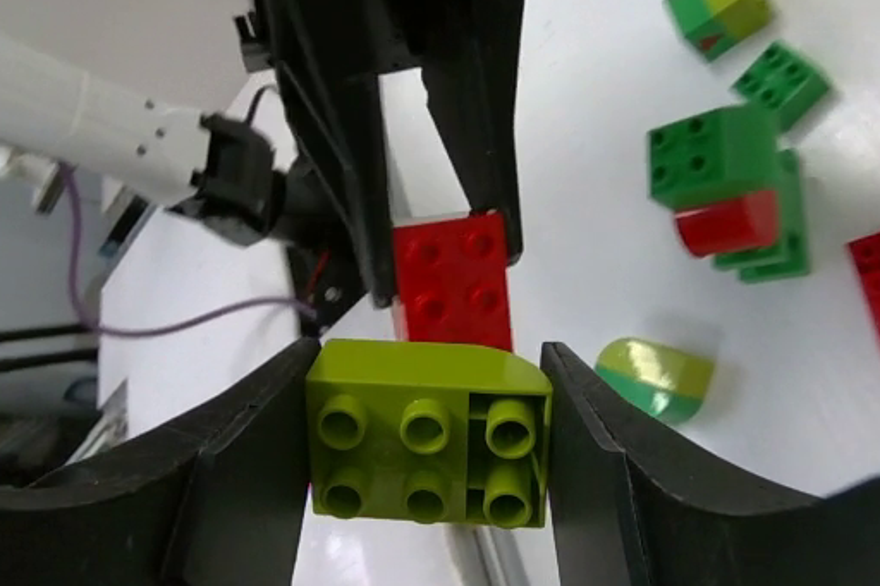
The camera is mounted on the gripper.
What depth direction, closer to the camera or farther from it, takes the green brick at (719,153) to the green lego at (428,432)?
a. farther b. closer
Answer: b. closer
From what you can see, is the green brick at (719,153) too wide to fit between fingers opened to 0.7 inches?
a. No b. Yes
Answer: b. Yes
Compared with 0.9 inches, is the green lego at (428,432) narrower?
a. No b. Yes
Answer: a. No
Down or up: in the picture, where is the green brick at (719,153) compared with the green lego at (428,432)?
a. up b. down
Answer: a. up
